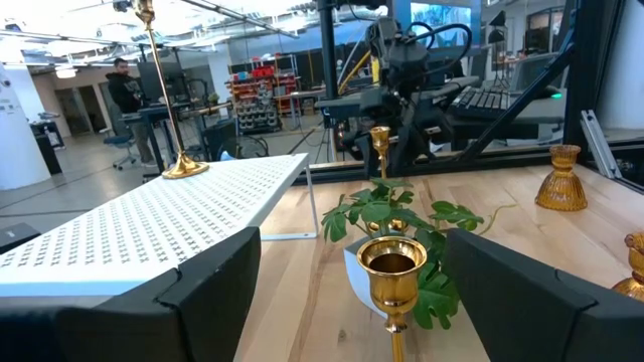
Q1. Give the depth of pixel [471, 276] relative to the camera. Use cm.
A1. Around 9.1 cm

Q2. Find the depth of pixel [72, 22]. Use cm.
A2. Around 406.9 cm

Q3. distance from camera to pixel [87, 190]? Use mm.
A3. Around 3146 mm

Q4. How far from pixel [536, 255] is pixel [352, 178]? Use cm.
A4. Around 43.7 cm

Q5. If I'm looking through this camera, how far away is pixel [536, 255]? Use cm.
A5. Around 42.8 cm

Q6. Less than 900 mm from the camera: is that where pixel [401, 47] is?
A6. Yes

